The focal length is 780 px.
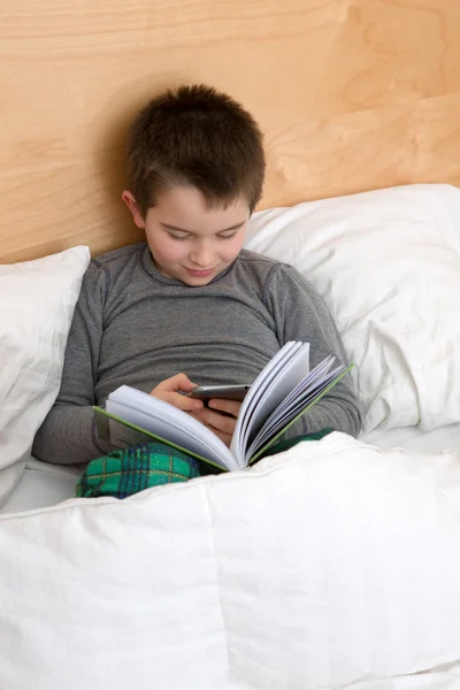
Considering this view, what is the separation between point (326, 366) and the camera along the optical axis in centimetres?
96

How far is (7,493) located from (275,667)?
472 millimetres

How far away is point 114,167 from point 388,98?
1.88 feet

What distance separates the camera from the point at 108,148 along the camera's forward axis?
49.9 inches

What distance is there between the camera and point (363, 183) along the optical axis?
1555mm

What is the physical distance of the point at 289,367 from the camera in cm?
94

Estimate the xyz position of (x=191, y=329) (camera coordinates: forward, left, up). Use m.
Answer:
(1.25, 0.06, 0.02)

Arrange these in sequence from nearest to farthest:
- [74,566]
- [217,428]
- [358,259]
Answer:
1. [74,566]
2. [217,428]
3. [358,259]

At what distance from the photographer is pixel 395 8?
1.44 metres

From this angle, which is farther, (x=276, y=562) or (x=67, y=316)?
(x=67, y=316)

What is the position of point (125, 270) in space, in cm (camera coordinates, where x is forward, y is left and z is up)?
(130, 17, 12)

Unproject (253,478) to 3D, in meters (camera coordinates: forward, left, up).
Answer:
(0.84, -0.03, -0.14)

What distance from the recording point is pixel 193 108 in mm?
1227

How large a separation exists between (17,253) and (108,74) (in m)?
0.32

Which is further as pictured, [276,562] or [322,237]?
[322,237]

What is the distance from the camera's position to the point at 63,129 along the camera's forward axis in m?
1.21

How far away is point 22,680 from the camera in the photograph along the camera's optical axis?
0.75m

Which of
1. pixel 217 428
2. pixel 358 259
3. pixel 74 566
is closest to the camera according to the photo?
pixel 74 566

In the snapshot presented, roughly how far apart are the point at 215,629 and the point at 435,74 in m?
1.18

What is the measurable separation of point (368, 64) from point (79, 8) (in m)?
0.58

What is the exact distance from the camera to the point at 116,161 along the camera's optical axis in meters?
1.29

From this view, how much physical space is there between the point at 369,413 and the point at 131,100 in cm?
63

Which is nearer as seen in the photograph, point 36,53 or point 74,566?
point 74,566
